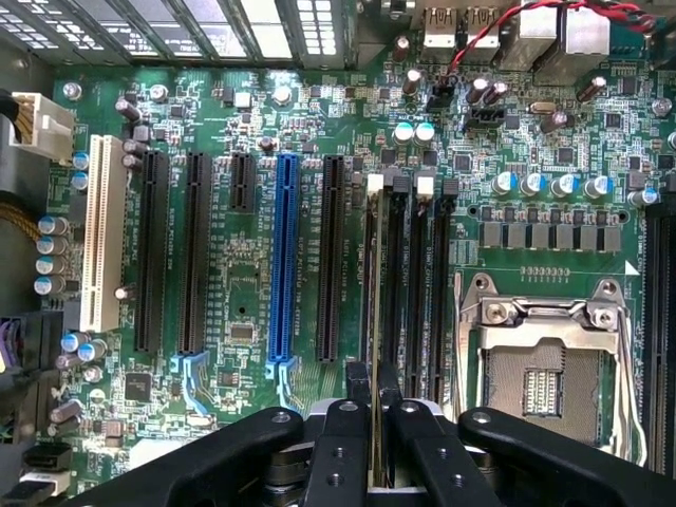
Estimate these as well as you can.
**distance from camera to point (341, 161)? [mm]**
approx. 182 millimeters

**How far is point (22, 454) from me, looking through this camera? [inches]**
approx. 7.3 inches

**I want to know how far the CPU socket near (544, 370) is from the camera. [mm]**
approx. 181 millimeters

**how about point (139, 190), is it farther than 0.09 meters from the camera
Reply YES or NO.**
YES

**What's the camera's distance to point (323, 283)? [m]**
approx. 0.182 meters

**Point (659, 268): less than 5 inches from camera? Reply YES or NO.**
NO

